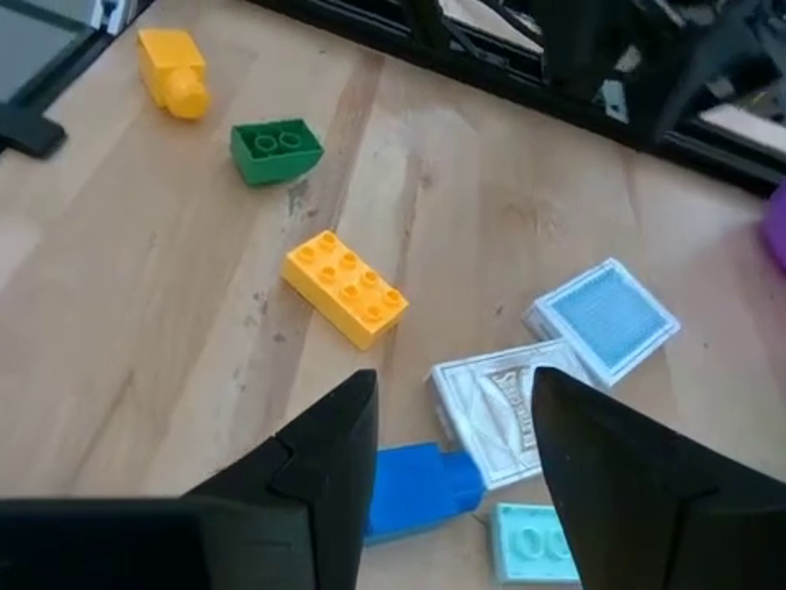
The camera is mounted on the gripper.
Q: Reading the photo row by row from the bottom, which of the blue brick @ (426, 481) or the green brick @ (277, 149) would you reach first?
A: the blue brick
Q: Would the green brick @ (277, 149) lead if the green brick @ (277, 149) and the blue brick @ (426, 481) got reeled in toward the camera together?
A: no
Q: Cropping in from just one edge, from which edge, bottom or top, would the yellow brick @ (336, 281) survive longer than the blue brick @ (426, 481)?
A: bottom
Q: Which way would a fan aimed from the green brick @ (277, 149) at the blue brick @ (426, 481) push the air, right or left as seen by the camera?
A: right
Q: Horizontally in the camera view, the space between the blue brick @ (426, 481) and the green brick @ (277, 149) lies on which side of the green brick @ (277, 149), right or left?
A: right
Q: Cropping away the lower part of the picture bit by bit, which of the yellow brick @ (336, 281) or the green brick @ (277, 149) is the last to remain?
A: the green brick
